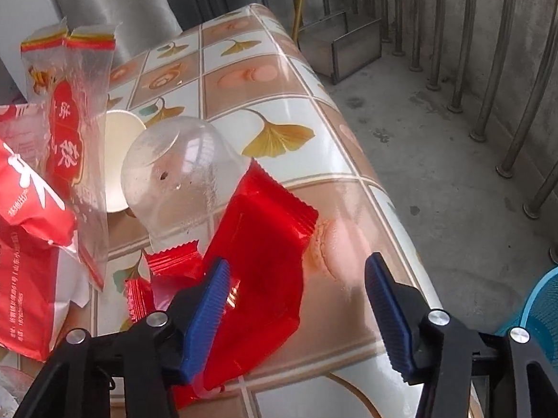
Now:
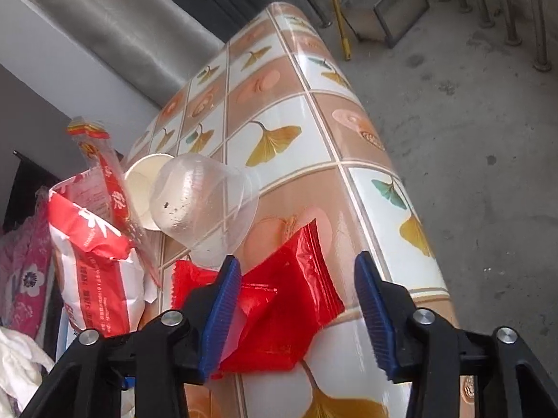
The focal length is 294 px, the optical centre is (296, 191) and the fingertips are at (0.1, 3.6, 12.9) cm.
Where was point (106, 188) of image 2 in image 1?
[49, 135]
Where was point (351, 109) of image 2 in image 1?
[348, 127]
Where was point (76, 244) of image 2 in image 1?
out of view
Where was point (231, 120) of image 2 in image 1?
[211, 103]
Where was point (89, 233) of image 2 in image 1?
[20, 196]
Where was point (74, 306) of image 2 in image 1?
out of view
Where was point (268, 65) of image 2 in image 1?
[259, 58]
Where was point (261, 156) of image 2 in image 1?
[265, 148]
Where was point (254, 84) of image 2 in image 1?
[242, 73]
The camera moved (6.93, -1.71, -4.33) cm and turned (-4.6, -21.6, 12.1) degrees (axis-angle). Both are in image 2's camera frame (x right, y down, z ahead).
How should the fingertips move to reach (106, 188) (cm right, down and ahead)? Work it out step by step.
Match in image 1: (49, 135)
Lens distortion: too large to triangulate
Depth ≈ 20.7 cm
Right of the camera ≈ -15.8 cm
Down from the camera ≈ -0.3 cm
From the fingertips = (right, down, depth) − fingertips = (-15.8, -0.3, 20.7) − (0.1, 3.6, 12.9) = (-15.9, -3.9, 7.8) cm
Would closing now pinch that exact spot? no
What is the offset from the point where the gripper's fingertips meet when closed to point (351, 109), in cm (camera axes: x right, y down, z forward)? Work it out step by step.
Match in image 1: (348, 127)
Lens distortion: small
Without the rotation = (348, 127) rotated by (4.6, 21.6, -12.1) degrees = (458, 66)
Disparity in x = 458 − 351 = 107 px
Pixels from centre = 458 − 296 = 162 px
Depth = (focal length × move right − pixels from centre × move ahead) / disparity = (294 × 6.93 − 162 × (-4.33)) / 107 = (2037.42 − (-701.46)) / 107 = 2738.88 / 107 = 25.6 cm
Right of the camera ≈ 4.9 cm
Down from the camera ≈ -7.5 cm
From the fingertips = (right, down, depth) − fingertips = (4.9, -7.5, 25.6) − (0.1, 3.6, 12.9) = (4.8, -11.1, 12.7) cm
Would closing now pinch that exact spot? no
